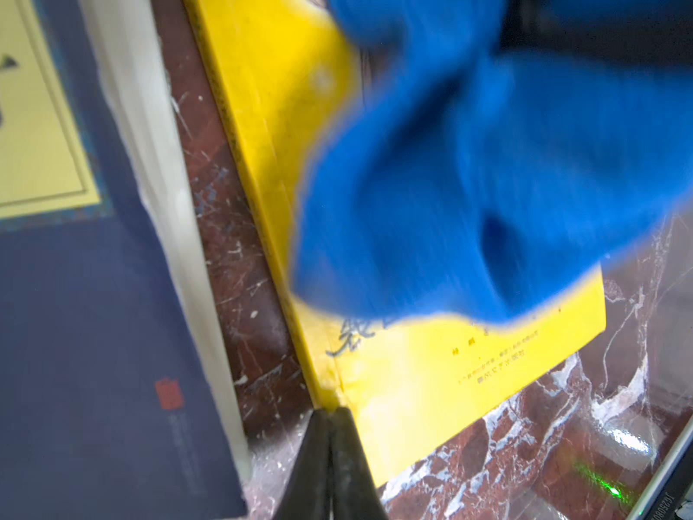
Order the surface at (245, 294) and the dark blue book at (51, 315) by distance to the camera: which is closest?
the dark blue book at (51, 315)
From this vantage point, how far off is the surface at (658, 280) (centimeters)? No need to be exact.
around 21 cm
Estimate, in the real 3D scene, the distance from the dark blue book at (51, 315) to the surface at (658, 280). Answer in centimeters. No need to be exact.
around 32 cm
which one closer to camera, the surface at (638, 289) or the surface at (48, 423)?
the surface at (48, 423)
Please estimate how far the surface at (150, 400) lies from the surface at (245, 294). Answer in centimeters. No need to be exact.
around 4 cm
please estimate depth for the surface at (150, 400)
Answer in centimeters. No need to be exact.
around 8 cm
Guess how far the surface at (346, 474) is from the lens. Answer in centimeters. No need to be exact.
around 7 cm
